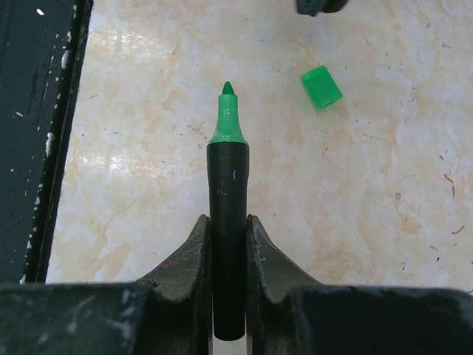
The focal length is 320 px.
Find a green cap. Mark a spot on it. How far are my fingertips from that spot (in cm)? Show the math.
Where the fingertips would meet: at (232, 224), depth ≈ 14.9 cm
Green cap: at (320, 85), depth ≈ 25.9 cm
Forward = object depth - fingertip depth = 25.9 - 14.9 = 11.0 cm
Right of the fingertips ≈ 6.8 cm
Down from the fingertips ≈ -9.7 cm
Straight-line distance = √(forward² + right² + down²) = √(11.0² + 6.8² + (-9.7)²) = 16.2 cm
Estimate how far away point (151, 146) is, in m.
0.24
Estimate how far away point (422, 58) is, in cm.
29.2
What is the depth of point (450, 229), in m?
0.28
